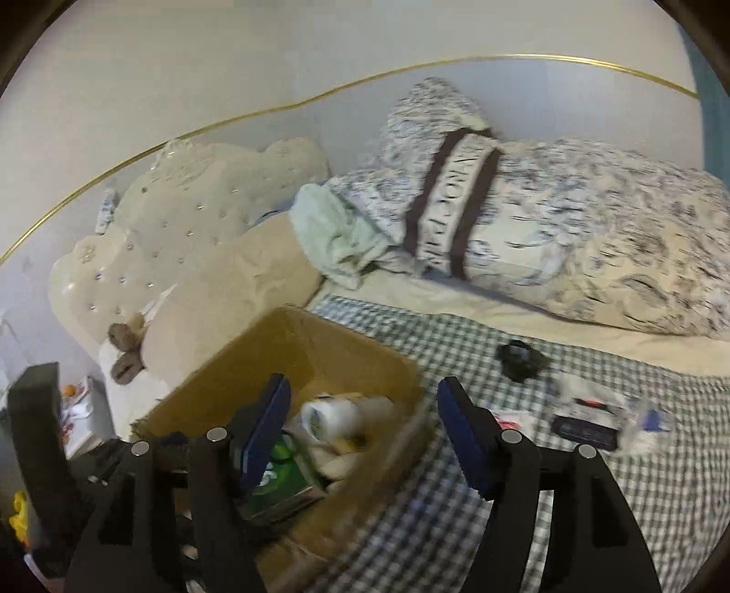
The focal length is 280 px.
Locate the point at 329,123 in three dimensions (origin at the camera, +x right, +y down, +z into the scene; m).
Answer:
(-0.196, -1.030, 1.332)

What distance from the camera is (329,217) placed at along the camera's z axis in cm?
64.8

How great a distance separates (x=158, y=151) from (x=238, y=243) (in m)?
0.829

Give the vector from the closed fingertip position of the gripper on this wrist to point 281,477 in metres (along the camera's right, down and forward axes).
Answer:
(-0.076, 0.117, 0.083)

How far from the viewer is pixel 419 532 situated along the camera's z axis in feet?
0.738

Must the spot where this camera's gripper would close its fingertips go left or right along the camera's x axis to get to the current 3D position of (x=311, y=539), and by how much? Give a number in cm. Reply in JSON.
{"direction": "left", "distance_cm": 3.8}

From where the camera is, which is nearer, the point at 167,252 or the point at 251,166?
the point at 167,252

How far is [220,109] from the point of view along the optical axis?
103.2 cm

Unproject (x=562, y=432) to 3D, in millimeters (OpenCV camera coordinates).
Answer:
(240, 152, 253)

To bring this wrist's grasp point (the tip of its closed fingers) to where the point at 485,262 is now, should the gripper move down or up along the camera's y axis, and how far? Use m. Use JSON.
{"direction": "up", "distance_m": 0.108}

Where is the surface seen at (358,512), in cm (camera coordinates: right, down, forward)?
(-0.5, 17.9, 19.8)

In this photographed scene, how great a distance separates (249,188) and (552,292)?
1.294 meters

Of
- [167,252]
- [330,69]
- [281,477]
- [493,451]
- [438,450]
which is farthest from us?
[330,69]

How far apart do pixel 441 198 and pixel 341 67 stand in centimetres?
124.8

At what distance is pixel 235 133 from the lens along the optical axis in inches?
44.59

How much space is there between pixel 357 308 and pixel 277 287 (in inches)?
6.80

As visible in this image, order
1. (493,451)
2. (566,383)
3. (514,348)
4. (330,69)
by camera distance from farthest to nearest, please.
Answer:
(330,69), (514,348), (566,383), (493,451)

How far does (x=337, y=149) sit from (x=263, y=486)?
1.612 meters

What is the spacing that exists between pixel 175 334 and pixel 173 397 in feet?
0.840

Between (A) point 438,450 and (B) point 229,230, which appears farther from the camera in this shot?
(B) point 229,230

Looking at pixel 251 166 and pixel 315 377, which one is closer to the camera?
pixel 315 377

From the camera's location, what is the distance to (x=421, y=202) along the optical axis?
1.561 feet

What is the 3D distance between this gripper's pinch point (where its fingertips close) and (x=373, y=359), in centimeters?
16.0

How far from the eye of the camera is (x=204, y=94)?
93.9 cm

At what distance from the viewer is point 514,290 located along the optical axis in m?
0.429

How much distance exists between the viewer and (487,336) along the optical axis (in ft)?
1.415

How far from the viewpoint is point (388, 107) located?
1.088 meters
